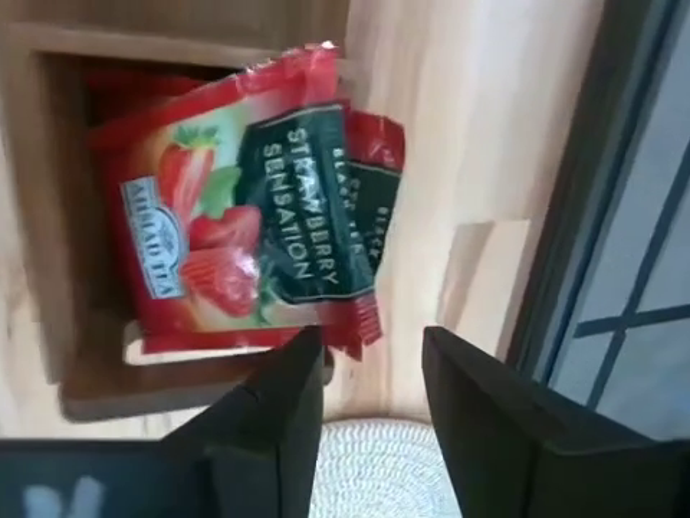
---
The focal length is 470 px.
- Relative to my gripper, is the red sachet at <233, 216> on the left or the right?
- My answer: left.
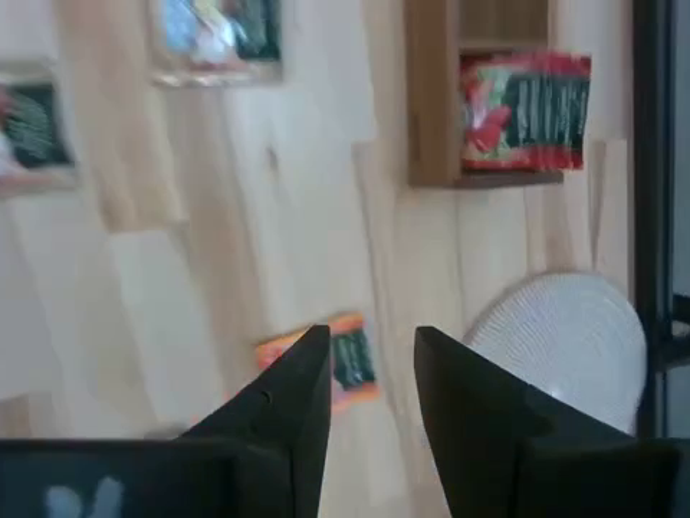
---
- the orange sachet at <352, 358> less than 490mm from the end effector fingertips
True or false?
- True
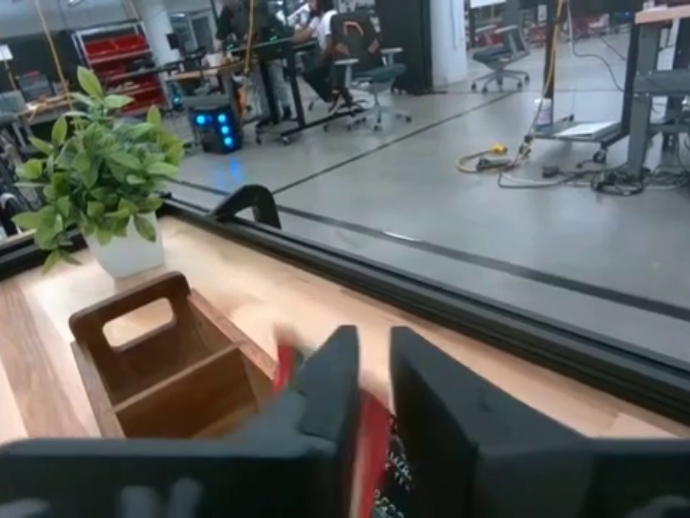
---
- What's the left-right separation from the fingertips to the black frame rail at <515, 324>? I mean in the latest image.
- Just about 97mm right.
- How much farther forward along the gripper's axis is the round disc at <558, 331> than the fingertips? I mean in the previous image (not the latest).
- Approx. 240mm.
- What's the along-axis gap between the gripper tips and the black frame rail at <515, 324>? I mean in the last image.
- 144mm ahead.
